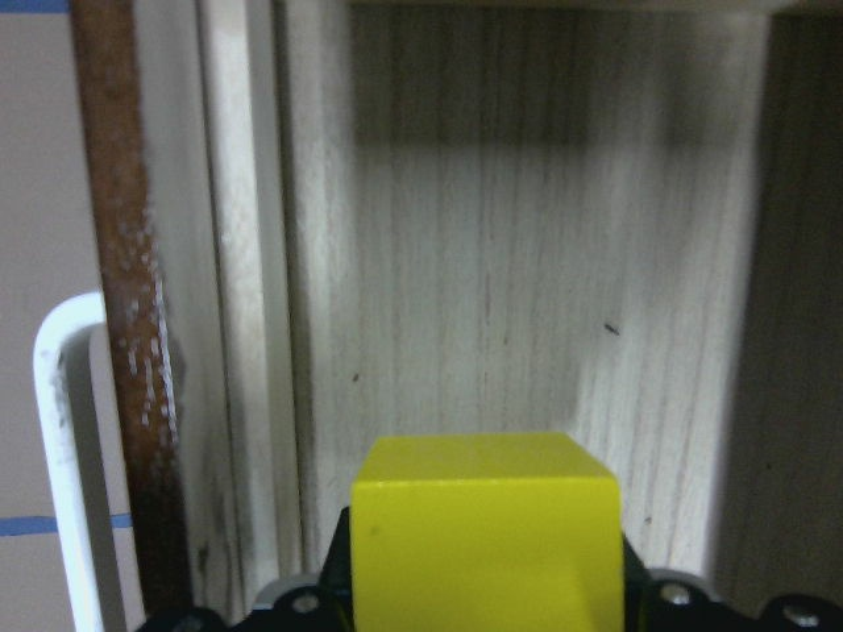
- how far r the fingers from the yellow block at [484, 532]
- I'd put it at 4.7 cm.
